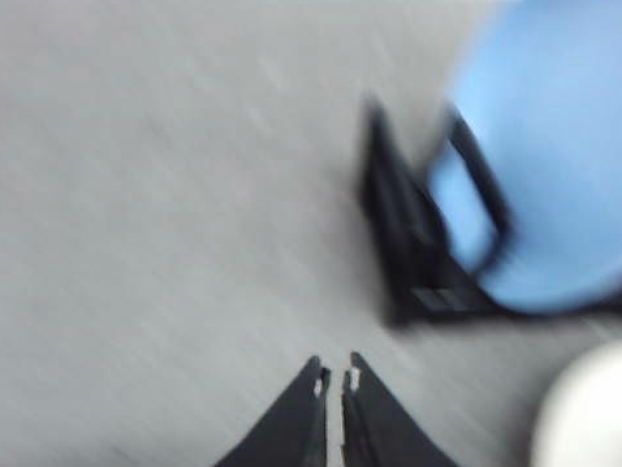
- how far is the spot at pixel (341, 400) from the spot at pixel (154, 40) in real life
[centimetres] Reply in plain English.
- The vector from the spot at pixel (154, 40) to the spot at pixel (341, 400) has a length of 56.1 centimetres.
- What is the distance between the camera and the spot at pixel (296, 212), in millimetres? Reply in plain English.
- Along the camera's viewing axis, the spot at pixel (296, 212) is 423 millimetres out.
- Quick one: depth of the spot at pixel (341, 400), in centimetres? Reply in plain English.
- From where the picture was taken, the spot at pixel (341, 400) is about 11.3 centimetres away.
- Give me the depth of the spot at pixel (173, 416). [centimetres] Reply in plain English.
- The distance from the camera to the spot at pixel (173, 416) is 30.1 centimetres.
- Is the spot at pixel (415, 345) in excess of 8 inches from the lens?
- yes
